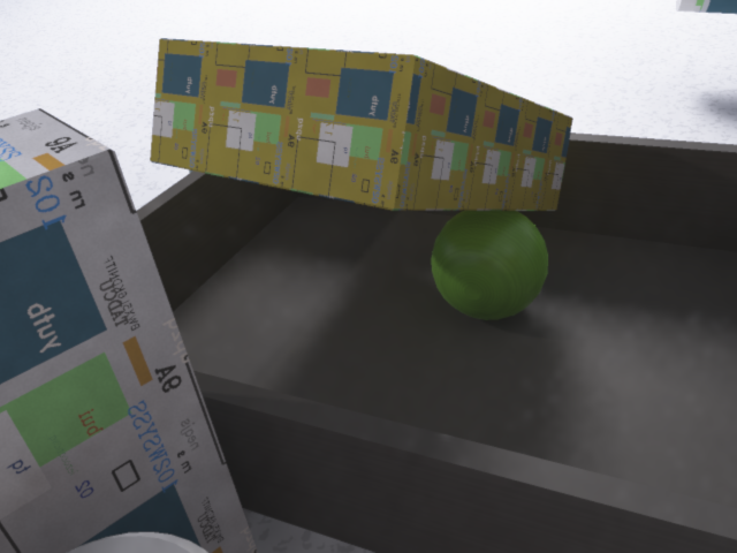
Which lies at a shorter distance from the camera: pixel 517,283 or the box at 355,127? the box at 355,127
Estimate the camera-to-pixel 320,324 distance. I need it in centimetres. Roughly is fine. 44 centimeters
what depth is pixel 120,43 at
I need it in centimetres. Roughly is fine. 113 centimeters
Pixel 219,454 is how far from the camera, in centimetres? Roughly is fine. 26 centimeters
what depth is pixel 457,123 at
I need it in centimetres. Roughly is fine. 30 centimeters
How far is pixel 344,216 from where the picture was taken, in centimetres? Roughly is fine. 56 centimeters
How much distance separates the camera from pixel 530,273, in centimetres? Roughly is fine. 39 centimeters
